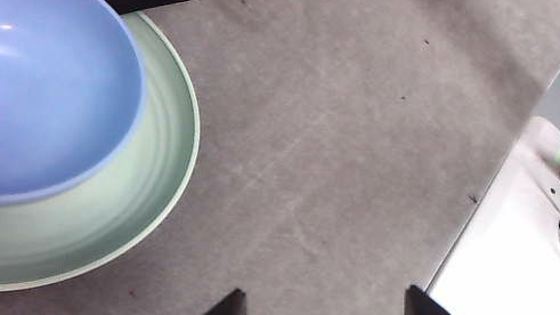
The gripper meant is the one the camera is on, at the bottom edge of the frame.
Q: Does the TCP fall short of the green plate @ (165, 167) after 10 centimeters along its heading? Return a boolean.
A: true
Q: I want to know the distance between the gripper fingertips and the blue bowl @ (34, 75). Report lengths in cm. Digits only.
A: 24.7
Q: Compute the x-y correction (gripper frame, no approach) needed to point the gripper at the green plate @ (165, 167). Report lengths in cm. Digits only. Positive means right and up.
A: [-10.0, -3.3]
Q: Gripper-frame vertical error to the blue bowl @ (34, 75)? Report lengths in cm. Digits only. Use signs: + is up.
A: 2.4
